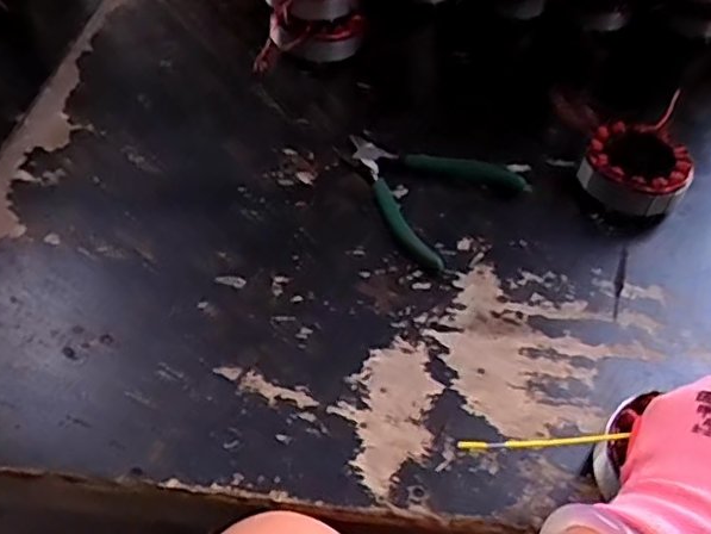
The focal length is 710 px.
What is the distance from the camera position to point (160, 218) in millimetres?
529

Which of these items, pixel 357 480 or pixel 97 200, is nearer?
pixel 357 480

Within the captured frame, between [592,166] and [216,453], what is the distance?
367 millimetres

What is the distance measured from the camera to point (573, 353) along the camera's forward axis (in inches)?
18.89

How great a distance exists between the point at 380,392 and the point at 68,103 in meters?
0.36

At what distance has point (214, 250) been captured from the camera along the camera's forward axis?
20.08 inches

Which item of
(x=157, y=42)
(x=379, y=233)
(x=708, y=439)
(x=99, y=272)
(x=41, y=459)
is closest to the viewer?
(x=708, y=439)

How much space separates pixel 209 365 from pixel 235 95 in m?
0.28

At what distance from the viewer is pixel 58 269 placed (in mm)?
484

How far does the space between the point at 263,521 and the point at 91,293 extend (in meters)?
0.20

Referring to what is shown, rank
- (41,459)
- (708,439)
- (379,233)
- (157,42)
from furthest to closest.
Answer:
(157,42), (379,233), (41,459), (708,439)

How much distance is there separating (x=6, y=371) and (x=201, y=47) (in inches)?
14.86

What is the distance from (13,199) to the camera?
51.8 centimetres

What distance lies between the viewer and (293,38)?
657mm

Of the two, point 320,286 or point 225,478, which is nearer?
point 225,478

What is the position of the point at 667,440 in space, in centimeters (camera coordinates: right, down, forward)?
(15.7, 8.7, 35.5)

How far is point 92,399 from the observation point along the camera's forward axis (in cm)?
42.4

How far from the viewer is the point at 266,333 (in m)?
0.47

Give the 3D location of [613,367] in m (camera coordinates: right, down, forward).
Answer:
(0.174, 0.068, 0.475)

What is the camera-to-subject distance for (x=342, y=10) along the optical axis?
64.1 centimetres

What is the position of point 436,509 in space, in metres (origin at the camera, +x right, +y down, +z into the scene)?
(0.045, 0.135, 0.395)

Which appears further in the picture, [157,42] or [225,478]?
[157,42]

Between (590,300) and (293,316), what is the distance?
0.704 ft
